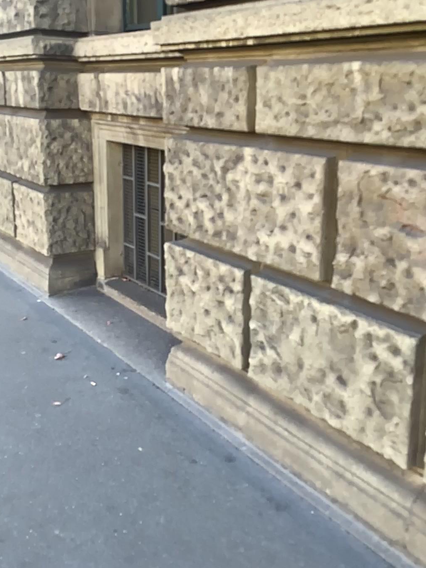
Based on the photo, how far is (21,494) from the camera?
255 centimetres

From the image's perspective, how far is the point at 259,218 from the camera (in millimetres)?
2591

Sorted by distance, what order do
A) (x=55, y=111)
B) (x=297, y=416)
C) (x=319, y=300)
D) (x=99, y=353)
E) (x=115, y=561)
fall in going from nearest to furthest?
1. (x=115, y=561)
2. (x=319, y=300)
3. (x=297, y=416)
4. (x=99, y=353)
5. (x=55, y=111)

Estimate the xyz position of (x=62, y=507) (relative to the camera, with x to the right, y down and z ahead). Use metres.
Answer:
(-0.55, 0.81, 2.47)

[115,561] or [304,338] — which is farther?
[304,338]

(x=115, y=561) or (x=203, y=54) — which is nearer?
(x=115, y=561)

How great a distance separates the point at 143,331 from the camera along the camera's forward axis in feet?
13.3

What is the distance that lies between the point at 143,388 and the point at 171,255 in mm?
708

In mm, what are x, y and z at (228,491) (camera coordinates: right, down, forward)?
(60, 781, 2562)

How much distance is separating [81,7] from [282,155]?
2.62 m

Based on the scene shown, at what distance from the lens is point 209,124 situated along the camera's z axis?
8.98 feet

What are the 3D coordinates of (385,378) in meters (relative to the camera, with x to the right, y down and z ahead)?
(0.56, 0.31, 2.17)

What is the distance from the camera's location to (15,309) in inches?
178

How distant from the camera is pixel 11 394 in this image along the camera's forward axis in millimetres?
3331

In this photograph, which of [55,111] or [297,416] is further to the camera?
[55,111]

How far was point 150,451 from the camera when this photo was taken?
9.32ft

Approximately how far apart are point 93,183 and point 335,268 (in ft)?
9.32

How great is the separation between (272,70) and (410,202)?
794 mm

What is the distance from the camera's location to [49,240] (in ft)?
15.4

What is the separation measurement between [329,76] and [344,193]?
391mm

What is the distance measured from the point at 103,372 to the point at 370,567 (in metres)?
1.81

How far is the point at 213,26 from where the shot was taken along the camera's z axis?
2.61m

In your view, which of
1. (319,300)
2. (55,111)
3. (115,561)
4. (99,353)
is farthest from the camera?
(55,111)
